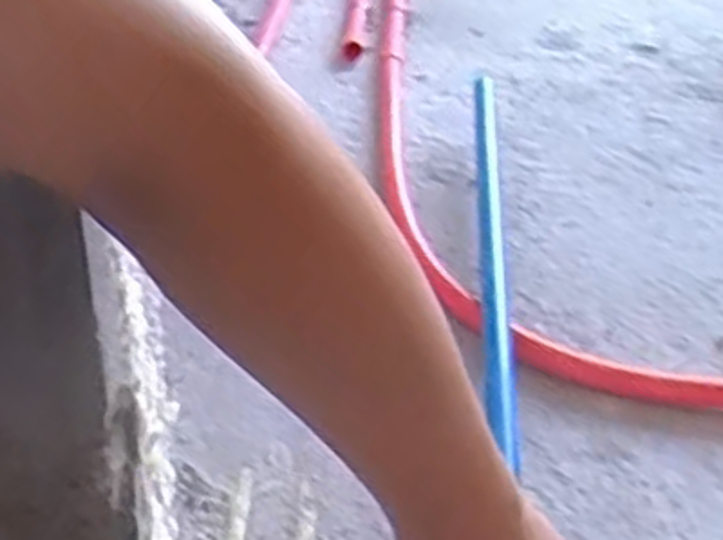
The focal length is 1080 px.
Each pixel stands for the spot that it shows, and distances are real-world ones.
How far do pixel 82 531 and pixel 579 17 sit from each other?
1007mm

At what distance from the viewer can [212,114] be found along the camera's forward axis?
32.2cm

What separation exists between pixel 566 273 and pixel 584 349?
0.103 meters

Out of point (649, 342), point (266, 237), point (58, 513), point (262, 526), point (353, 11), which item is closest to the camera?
point (266, 237)

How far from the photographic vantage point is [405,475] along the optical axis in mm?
407

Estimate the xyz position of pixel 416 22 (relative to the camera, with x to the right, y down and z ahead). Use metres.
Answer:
(0.068, -0.305, 1.323)

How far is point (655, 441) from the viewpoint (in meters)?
0.716

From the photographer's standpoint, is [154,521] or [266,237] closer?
[266,237]

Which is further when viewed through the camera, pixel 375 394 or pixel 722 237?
pixel 722 237

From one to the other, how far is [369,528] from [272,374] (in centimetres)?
27.3

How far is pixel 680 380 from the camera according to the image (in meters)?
0.747

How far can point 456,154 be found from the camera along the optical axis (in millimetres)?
1033

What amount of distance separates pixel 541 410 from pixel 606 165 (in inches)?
14.03

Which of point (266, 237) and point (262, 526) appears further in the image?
point (262, 526)

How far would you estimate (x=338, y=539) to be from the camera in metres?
0.647

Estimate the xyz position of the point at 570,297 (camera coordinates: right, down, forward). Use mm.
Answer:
(163, 21, 843)

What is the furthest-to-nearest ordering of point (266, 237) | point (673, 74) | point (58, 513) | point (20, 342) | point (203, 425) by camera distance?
point (673, 74)
point (203, 425)
point (58, 513)
point (20, 342)
point (266, 237)

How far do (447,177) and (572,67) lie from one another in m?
0.287

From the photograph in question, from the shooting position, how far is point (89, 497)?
514mm

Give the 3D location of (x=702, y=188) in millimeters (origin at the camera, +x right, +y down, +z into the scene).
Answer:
(316, -75, 990)

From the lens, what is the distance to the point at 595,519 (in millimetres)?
665

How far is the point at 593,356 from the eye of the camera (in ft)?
2.564

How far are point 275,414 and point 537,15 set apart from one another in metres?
0.775
